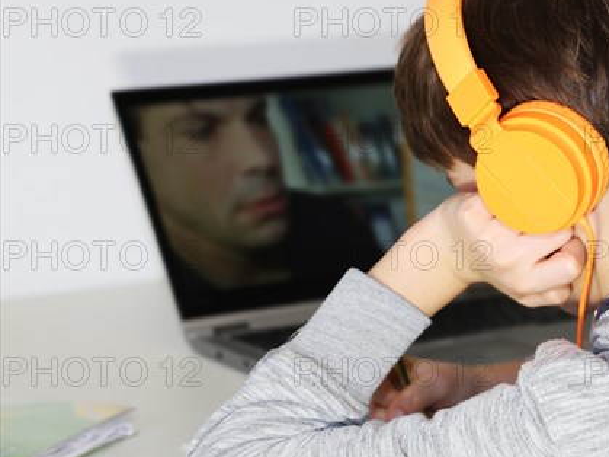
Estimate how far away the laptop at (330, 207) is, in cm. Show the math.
Edge pixels: (112, 93), (573, 328)
Real size ≈ 41.5 cm
Size in pixels = √((573 - 112)² + (328 - 93)²) = 517 px
Focal length ≈ 2090 px
Depth = focal length · real size / size in pixels = 2090 · 41.5 / 517 = 167.8 cm
